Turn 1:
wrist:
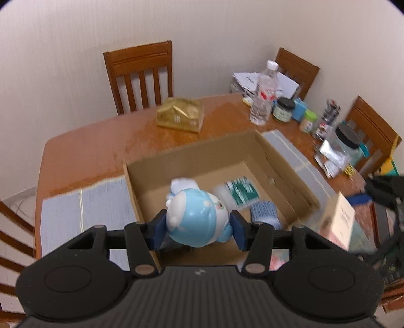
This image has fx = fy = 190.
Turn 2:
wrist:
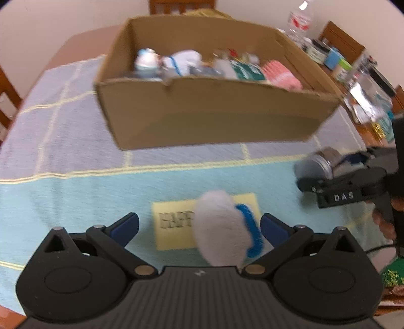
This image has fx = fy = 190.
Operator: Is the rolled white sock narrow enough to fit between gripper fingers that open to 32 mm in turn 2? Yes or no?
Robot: No.
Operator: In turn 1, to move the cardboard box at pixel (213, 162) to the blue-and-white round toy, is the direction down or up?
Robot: down
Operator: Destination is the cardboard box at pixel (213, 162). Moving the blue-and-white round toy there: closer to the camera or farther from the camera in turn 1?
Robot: farther
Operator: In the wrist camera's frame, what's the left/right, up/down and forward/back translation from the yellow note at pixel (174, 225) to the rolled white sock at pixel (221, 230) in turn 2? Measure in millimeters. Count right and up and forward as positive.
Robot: 49, -3, -7
